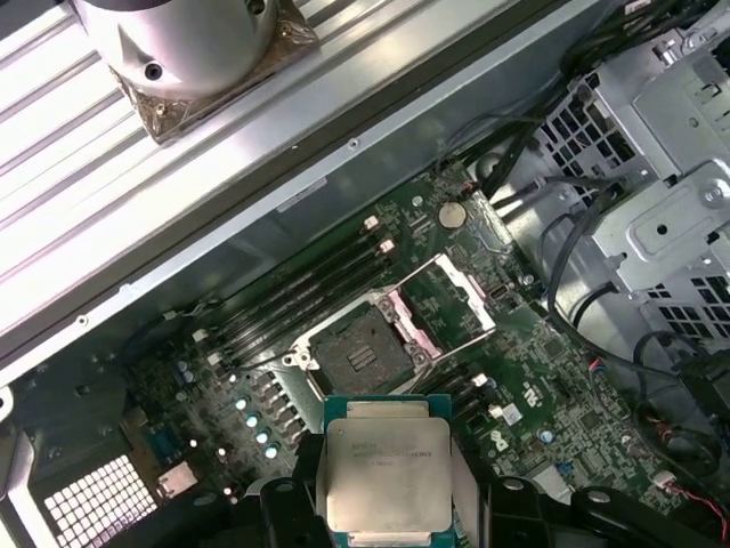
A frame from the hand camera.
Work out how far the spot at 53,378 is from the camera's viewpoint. 0.235 m
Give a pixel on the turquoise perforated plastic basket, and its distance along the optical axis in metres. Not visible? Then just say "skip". skip
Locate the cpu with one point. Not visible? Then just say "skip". 387,474
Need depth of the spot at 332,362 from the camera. 0.331 m
